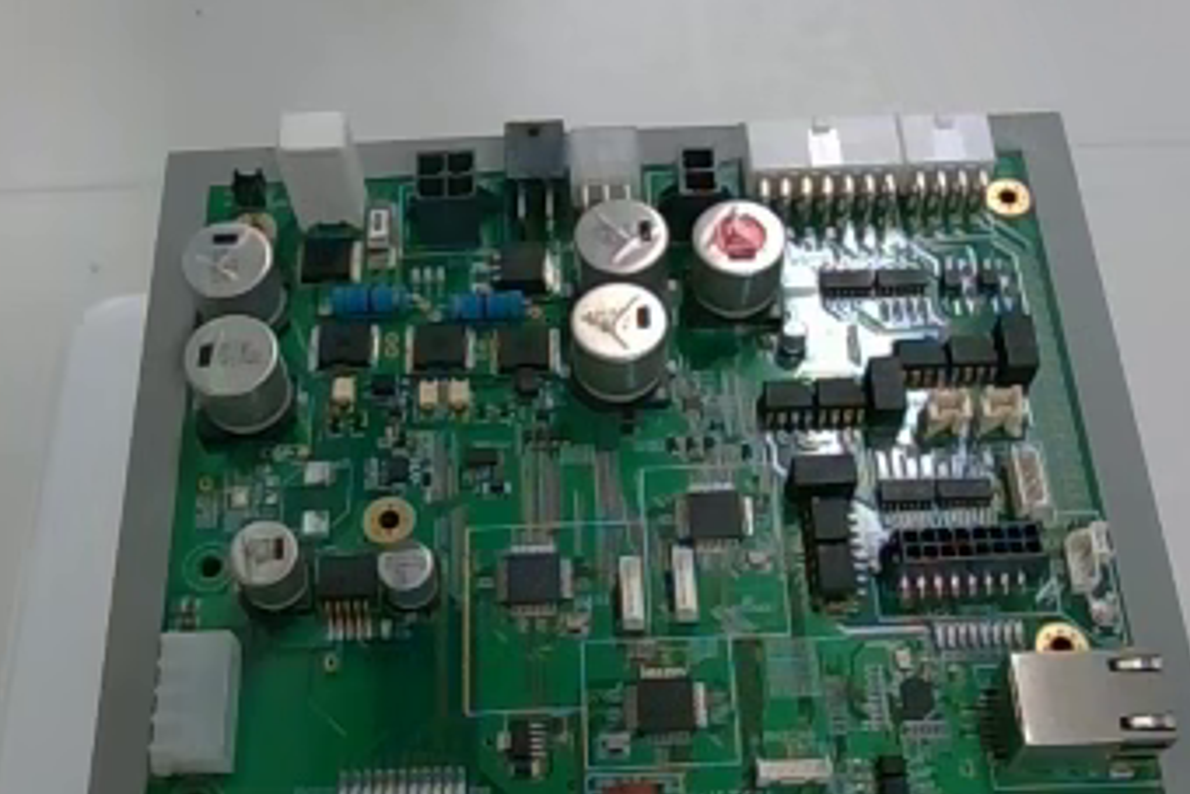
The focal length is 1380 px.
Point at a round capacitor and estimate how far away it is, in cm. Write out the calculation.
Pixel: (736, 257)
Edges: (736, 201), (736, 316)
Size in pixels = 316 − 201 = 115 px
Physical size ≈ 2.2 cm
Distance from the camera = focal length × physical size ÷ size in pixels = 1380 × 2.2 ÷ 115 = 26.4 cm
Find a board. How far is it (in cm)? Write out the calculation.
Pixel: (589, 606)
Edges: (177, 502), (1089, 464)
Size in pixels = √((1089 − 177)² + (502 − 464)²) = 913 px
Physical size ≈ 16.9 cm
Distance from the camera = focal length × physical size ÷ size in pixels = 1380 × 16.9 ÷ 913 = 25.5 cm
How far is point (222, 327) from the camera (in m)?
0.254
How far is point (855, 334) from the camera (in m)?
0.265
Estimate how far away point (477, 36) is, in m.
0.508
